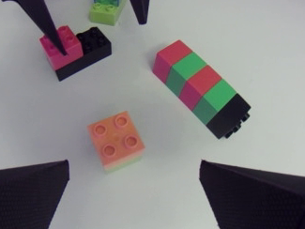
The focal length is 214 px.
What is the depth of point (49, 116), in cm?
18.9
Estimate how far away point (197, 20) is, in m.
0.26
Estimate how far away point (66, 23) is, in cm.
24.2
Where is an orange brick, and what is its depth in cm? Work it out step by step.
Location: (116, 139)
Edge pixels: (95, 149), (137, 131)
Apparent size = sqrt((137 - 95)^2 + (149 - 131)^2) = 46 px
Real size: about 3.1 cm
Distance = focal length * real size / apparent size = 214 * 3.1 / 46 = 14.4 cm
